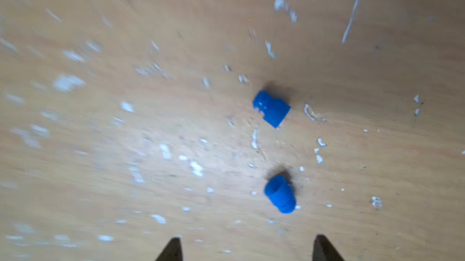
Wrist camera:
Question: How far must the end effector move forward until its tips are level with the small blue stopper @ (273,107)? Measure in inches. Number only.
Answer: 3

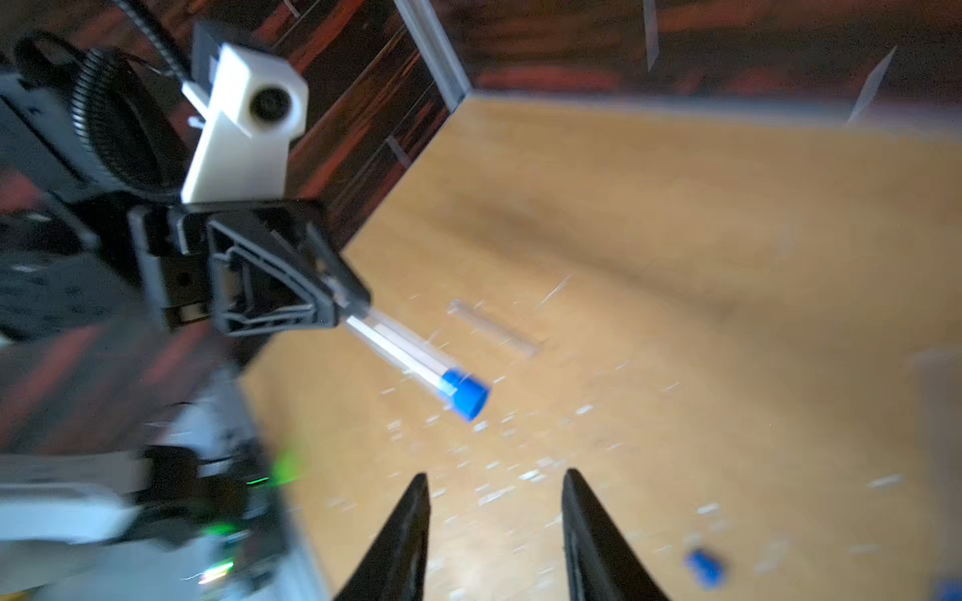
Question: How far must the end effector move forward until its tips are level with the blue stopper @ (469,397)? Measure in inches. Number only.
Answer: 2

